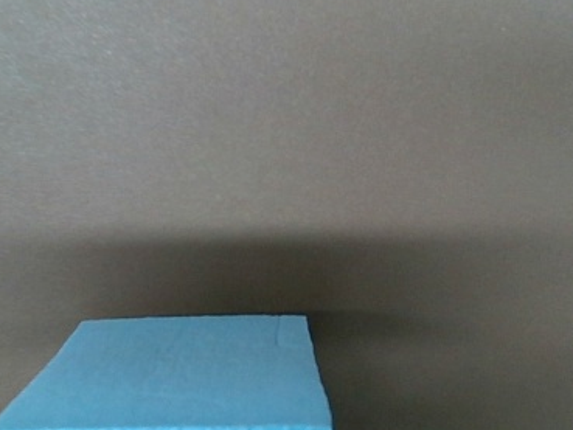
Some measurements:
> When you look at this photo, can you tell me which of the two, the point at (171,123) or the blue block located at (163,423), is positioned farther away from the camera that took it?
point at (171,123)
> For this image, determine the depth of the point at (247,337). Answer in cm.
14.3
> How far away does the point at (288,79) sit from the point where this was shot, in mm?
161
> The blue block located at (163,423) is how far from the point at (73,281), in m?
0.069
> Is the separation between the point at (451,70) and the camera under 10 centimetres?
no
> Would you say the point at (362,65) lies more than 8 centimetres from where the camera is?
yes
